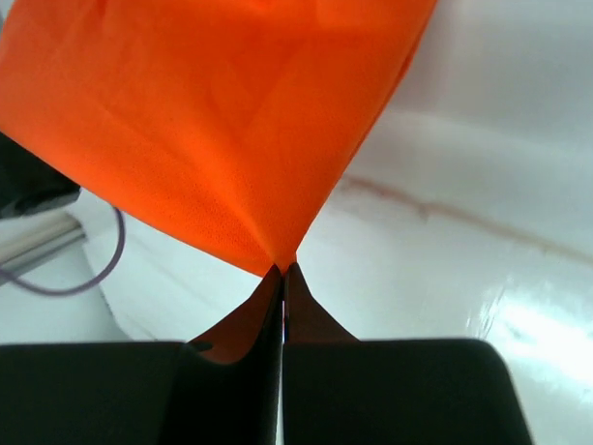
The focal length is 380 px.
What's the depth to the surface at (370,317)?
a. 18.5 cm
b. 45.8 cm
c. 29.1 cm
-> c
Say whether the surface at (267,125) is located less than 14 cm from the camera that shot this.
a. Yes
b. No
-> b
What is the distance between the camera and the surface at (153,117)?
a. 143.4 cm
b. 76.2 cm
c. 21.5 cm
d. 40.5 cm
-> c
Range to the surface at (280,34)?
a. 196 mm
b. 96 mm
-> a
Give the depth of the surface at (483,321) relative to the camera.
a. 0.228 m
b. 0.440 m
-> a
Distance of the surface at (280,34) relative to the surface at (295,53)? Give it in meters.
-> 0.014 m
